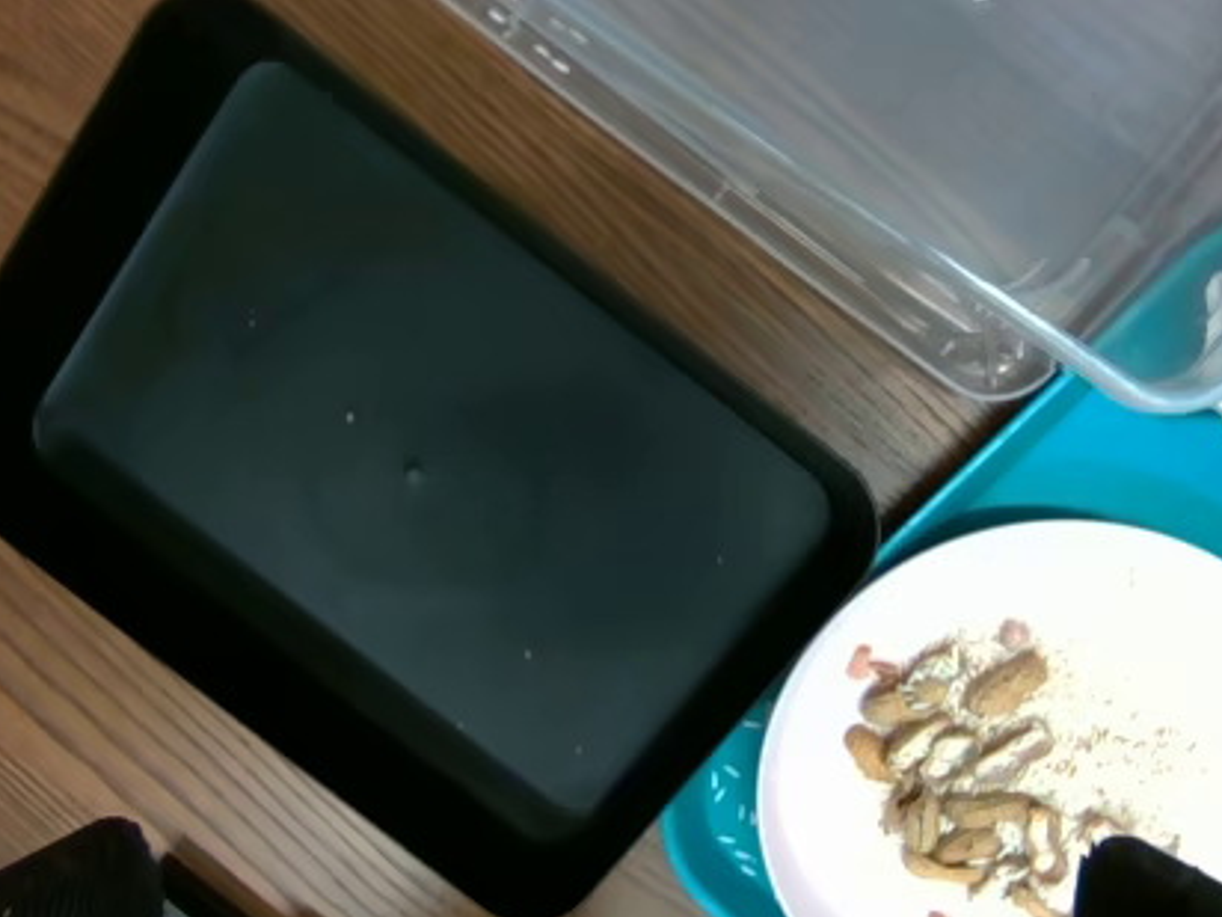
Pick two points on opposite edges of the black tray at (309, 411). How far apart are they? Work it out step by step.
Physical size ~ 27.3 cm
Opposite edges: (41, 202), (721, 734)
Size in pixels = sqrt((721 - 41)**2 + (734 - 202)**2) = 863 px
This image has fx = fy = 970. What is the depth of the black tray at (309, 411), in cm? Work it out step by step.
Depth = focal length * physical size / size in pixels = 970 * 27.3 / 863 = 30.7 cm
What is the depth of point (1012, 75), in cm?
29.5
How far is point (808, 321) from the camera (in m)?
0.315
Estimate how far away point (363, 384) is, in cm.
33.1
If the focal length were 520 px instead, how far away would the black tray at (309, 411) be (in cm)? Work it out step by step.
Depth = focal length * physical size / size in pixels = 520 * 27.3 / 863 = 16.4 cm
